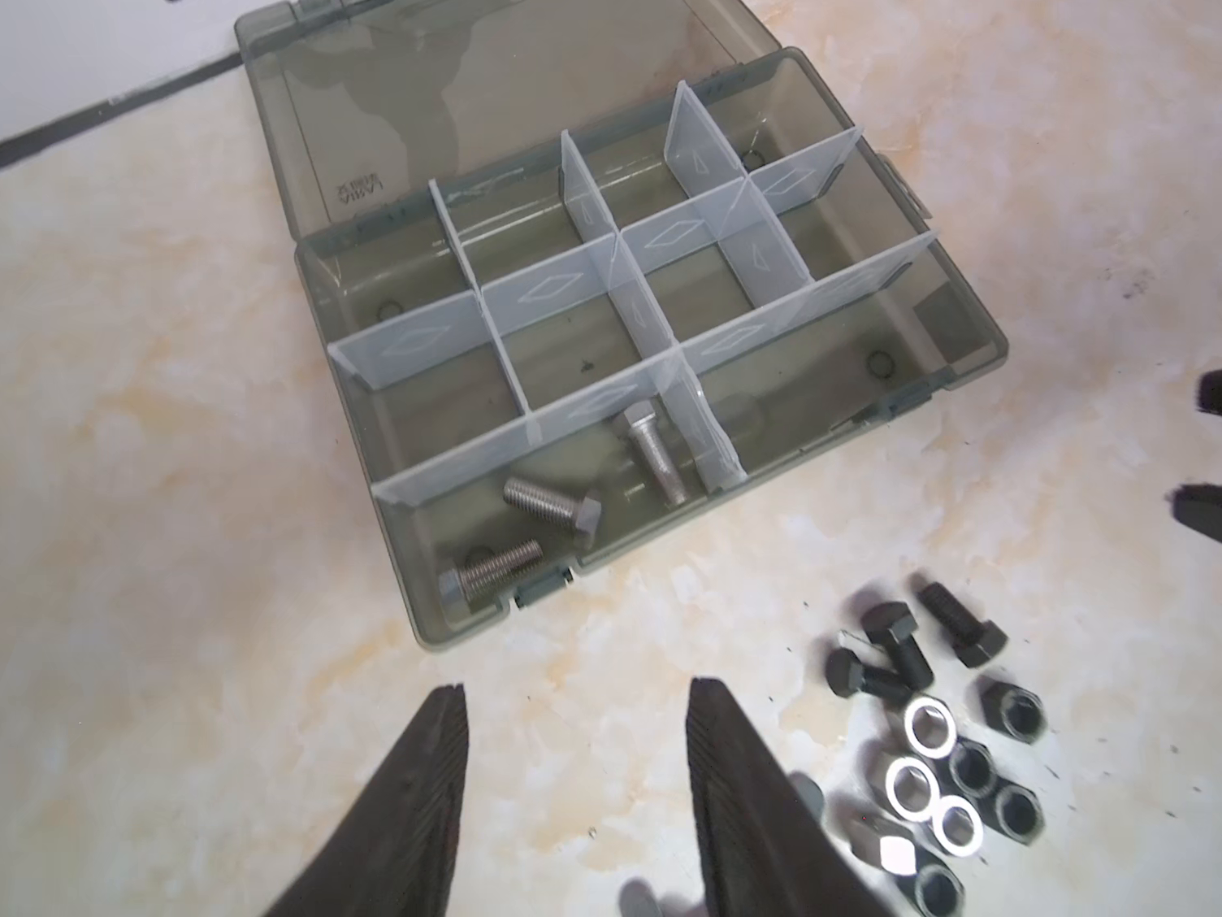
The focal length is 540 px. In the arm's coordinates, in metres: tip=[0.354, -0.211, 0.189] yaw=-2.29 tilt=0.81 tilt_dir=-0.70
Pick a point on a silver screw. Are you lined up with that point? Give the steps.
Silver screw: at (570, 512)
Where the gripper would land if lowered vertically: (571, 653)
Error right in the image: about 0.000 m
Error up in the image: about 0.060 m
Image right, in the arm's axes = (cos(yaw), sin(yaw)) = (cos(-2.29), sin(-2.29)) = (-0.659, -0.752)
Image up, in the arm's axes = (-sin(yaw), cos(yaw)) = (0.752, -0.659)
Move = error right * image right + error up * image up = 0.000 * (-0.659, -0.752) + 0.060 * (0.752, -0.659) = (0.045, -0.040) m
Target = tip + move = (0.354, -0.211) + (0.045, -0.040) = (0.399, -0.251) m
Length of the move = sqrt(0.045^2 + (-0.040)^2) = 0.060 m
Lined up (within 0.02 m)? 0.060 >= 0.02, so no
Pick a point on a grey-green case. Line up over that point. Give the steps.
Grey-green case: at (597, 210)
Where the gripper would land if lowered vertically: (571, 653)
Error right in the image: about 0.016 m
Error up in the image: about 0.193 m
Image right, in the arm's axes = (cos(yaw), sin(yaw)) = (cos(-2.29), sin(-2.29)) = (-0.659, -0.752)
Image up, in the arm's axes = (-sin(yaw), cos(yaw)) = (0.752, -0.659)
Move = error right * image right + error up * image up = 0.016 * (-0.659, -0.752) + 0.193 * (0.752, -0.659) = (0.135, -0.139) m
Target = tip + move = (0.354, -0.211) + (0.135, -0.139) = (0.489, -0.350) m
Length of the move = sqrt(0.135^2 + (-0.139)^2) = 0.194 m
Lined up before the move (within 0.02 m)? 0.194 >= 0.02, so no
